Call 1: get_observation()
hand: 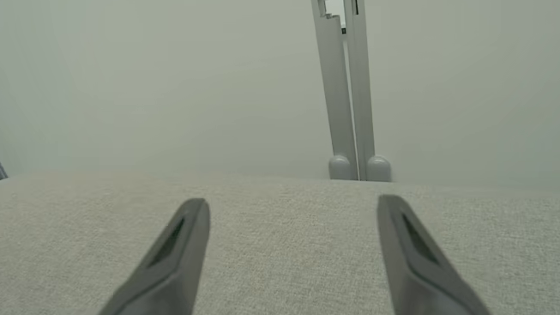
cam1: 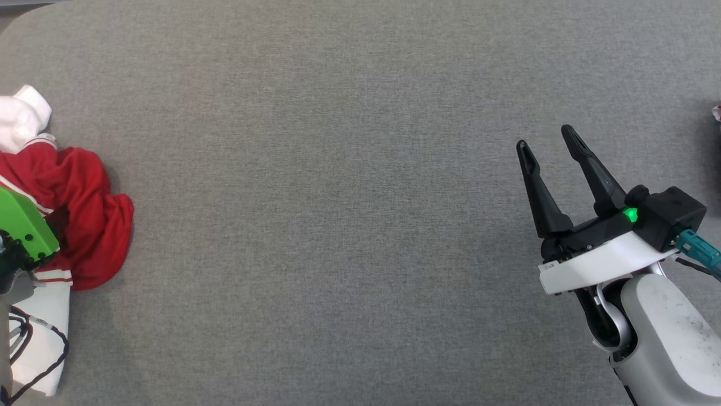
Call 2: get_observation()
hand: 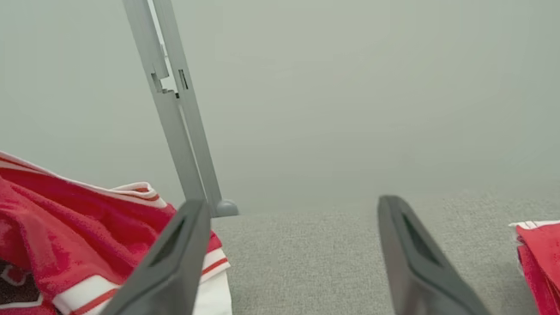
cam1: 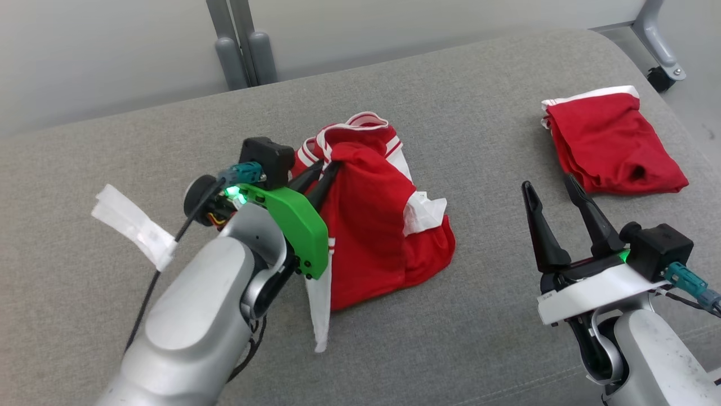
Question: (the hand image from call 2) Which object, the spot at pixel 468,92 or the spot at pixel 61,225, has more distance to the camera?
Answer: the spot at pixel 468,92

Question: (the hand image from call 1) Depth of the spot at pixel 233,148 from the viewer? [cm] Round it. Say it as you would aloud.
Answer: eighty-two centimetres

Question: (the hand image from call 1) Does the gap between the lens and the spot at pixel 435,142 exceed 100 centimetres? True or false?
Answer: false

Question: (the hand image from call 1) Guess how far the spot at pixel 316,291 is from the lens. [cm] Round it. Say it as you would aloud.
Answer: twenty-six centimetres

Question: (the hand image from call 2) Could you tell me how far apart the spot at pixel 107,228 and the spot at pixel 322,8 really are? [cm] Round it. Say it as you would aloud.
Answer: fifty-four centimetres

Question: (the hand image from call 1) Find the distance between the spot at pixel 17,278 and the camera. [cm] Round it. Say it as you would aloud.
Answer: thirty-four centimetres

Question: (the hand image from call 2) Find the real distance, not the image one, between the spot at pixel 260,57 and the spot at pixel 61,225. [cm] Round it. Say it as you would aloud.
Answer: fifty-five centimetres

